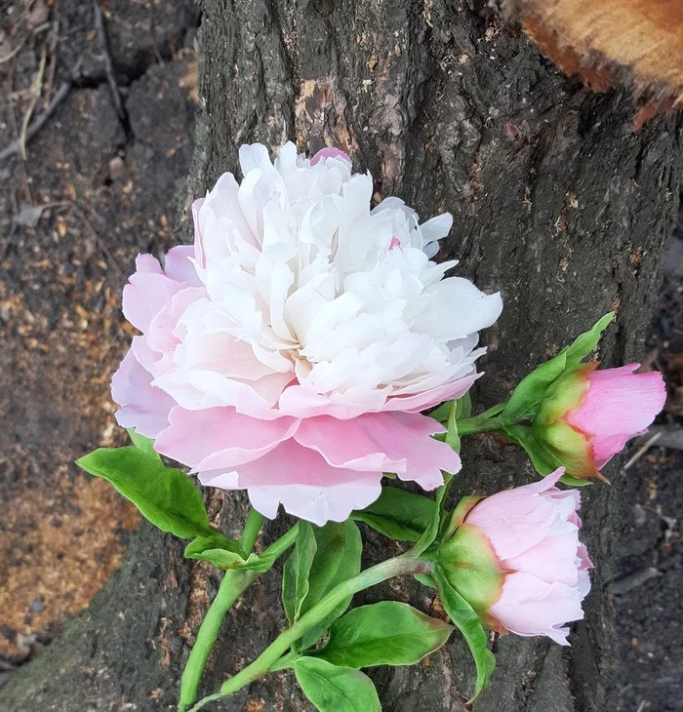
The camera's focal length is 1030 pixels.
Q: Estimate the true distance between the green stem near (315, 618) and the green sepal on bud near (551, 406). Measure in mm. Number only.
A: 125
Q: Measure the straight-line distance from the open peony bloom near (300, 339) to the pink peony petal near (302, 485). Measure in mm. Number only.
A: 52
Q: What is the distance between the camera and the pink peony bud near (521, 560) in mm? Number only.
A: 361
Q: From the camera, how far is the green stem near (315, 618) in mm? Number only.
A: 409
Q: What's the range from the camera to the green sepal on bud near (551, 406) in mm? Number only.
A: 384
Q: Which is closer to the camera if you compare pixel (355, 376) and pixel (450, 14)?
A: pixel (355, 376)
